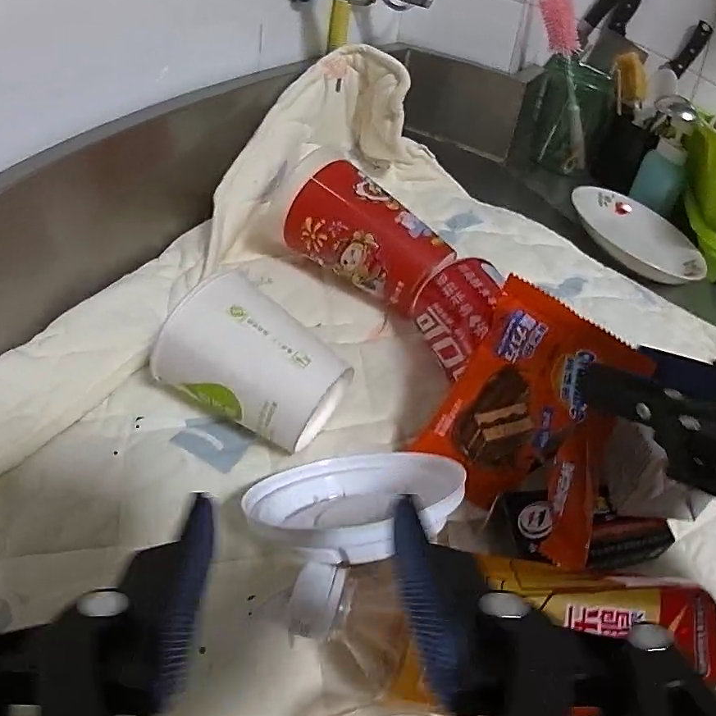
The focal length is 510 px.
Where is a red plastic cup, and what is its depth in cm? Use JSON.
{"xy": [342, 221], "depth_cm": 31.5}
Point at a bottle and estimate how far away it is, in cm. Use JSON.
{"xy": [661, 177], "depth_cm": 50.3}
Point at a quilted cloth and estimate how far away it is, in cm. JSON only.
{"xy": [19, 495], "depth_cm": 22.4}
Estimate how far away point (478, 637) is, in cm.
7.3
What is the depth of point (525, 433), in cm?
22.3
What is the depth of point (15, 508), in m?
0.219
